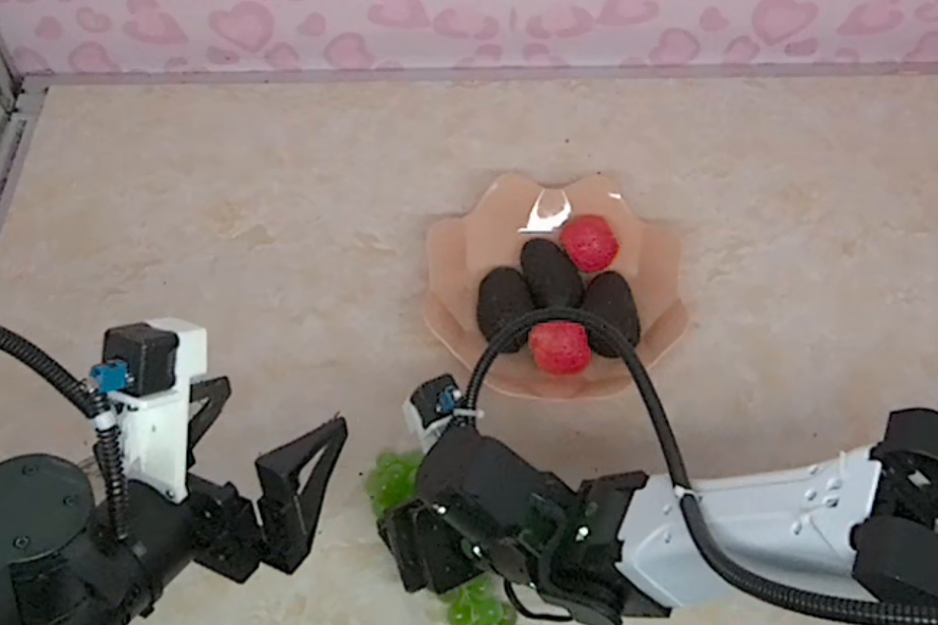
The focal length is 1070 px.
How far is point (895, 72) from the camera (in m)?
1.249
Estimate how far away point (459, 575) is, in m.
0.792
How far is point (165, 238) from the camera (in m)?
1.100
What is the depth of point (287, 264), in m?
1.075
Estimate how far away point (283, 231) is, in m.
1.103
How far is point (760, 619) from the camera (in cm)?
84.9
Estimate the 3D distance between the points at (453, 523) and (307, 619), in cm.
22.7
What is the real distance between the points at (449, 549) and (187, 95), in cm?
65.1
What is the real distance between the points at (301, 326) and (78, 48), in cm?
46.6
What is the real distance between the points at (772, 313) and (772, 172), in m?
0.181
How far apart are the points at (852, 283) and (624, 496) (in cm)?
49.3
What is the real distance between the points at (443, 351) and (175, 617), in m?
0.303
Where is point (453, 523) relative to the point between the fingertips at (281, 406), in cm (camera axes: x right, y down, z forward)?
10.7, 8.5, 3.6
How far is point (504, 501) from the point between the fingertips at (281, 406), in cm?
15.2
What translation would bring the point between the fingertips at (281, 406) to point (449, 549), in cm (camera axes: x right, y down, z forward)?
10.3, 13.3, 12.5
